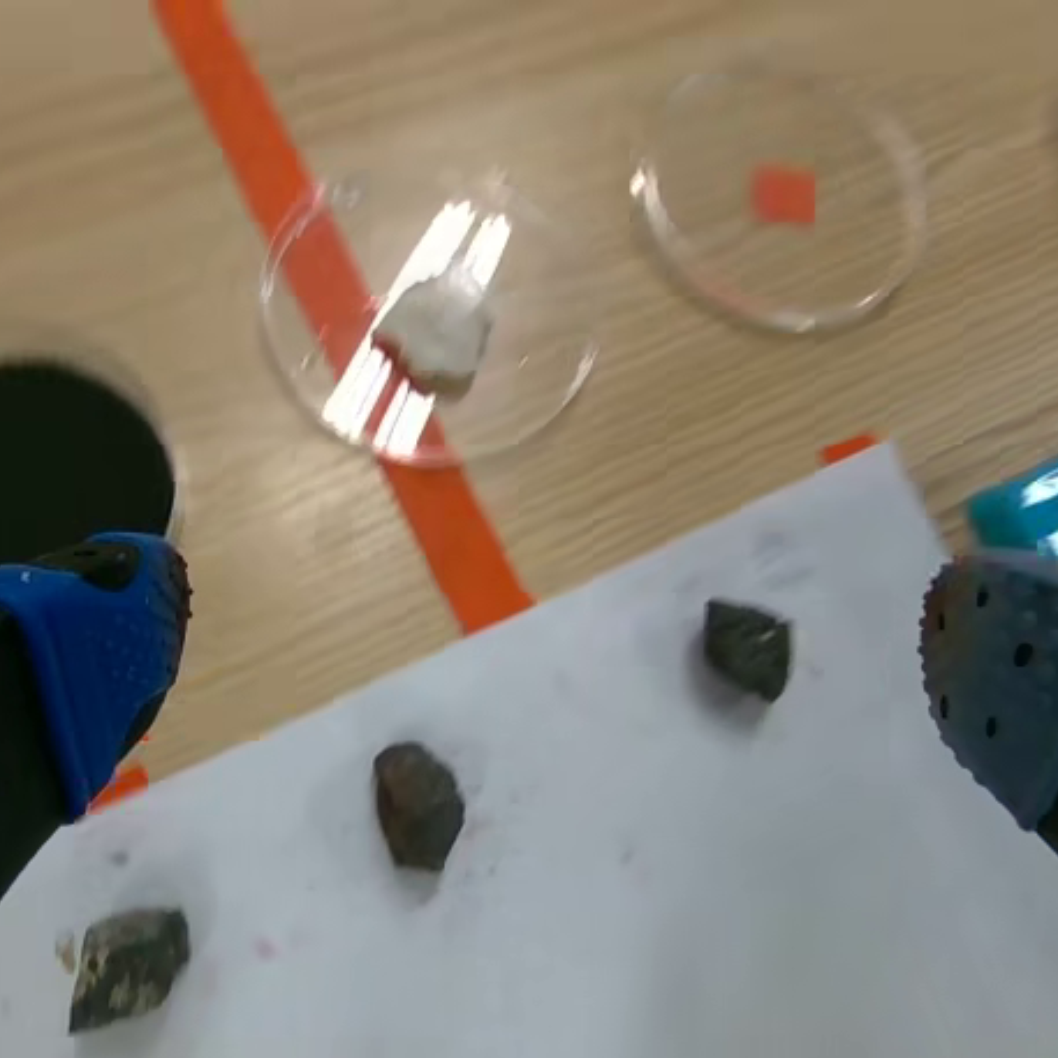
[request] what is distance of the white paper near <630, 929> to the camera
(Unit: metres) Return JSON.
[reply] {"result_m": 0.215}
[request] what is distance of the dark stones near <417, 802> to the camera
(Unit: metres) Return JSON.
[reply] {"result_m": 0.197}
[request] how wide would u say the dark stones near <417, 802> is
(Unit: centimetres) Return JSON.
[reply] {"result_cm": 1.9}
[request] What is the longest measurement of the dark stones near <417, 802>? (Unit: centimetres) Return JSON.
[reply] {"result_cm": 2.9}
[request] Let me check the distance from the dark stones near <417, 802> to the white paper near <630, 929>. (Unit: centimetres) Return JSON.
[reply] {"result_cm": 6.3}
